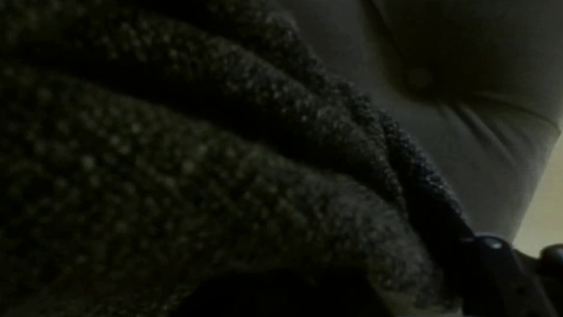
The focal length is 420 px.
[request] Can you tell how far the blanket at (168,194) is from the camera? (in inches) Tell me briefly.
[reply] Around 3.2 inches.
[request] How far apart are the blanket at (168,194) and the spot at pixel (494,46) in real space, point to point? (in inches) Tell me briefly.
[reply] I get 8.9 inches.
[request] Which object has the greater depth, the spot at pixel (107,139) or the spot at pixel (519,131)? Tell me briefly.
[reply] The spot at pixel (519,131) is the more distant one.
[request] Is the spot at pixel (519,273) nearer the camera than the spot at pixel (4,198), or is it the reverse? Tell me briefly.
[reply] That's the spot at pixel (4,198).
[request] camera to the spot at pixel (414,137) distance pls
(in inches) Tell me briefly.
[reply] 10.0 inches or so.
